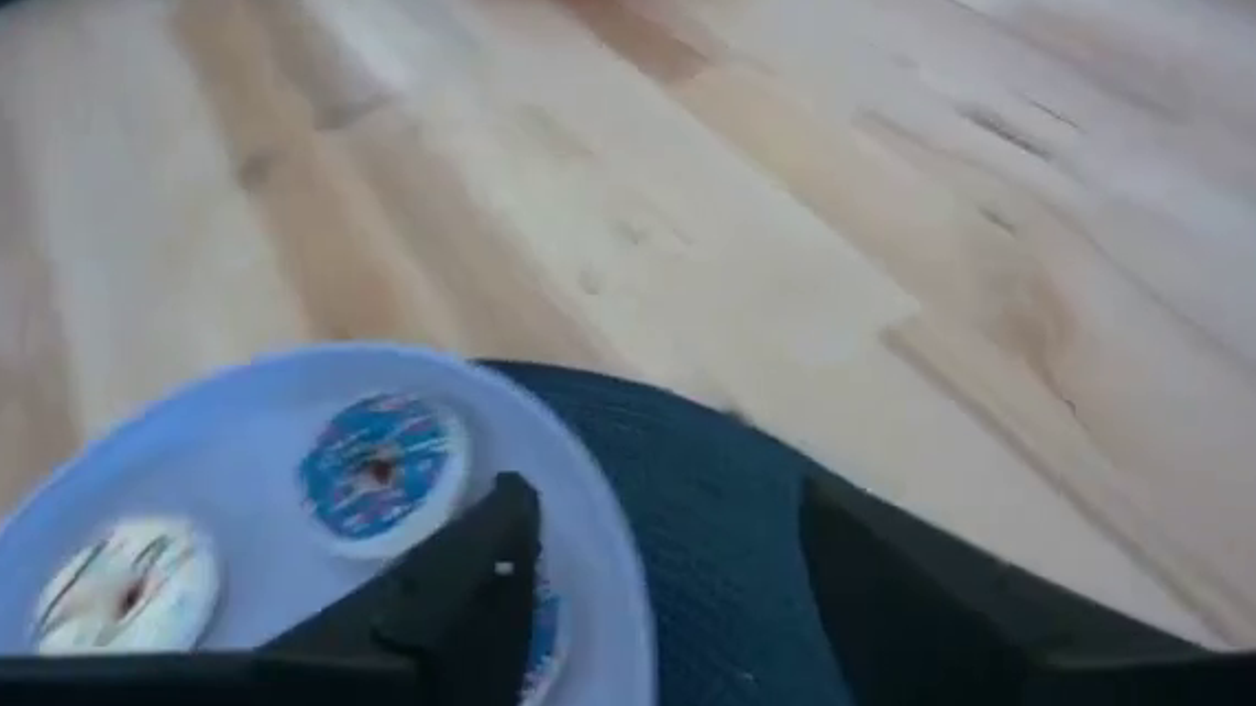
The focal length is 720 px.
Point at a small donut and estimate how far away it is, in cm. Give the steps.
Position in the image: (126, 603)
Edges: (45, 588), (219, 582)
Size in the image = √((219 - 45)² + (588 - 582)²) = 174 px
Physical size ≈ 4.7 cm
Depth = focal length × physical size / size in the image = 720 × 4.7 / 174 = 19.4 cm
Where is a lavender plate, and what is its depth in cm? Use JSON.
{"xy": [199, 460], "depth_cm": 22.2}
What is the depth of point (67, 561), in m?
0.20
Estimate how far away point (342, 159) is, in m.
0.32
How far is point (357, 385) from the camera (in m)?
0.22
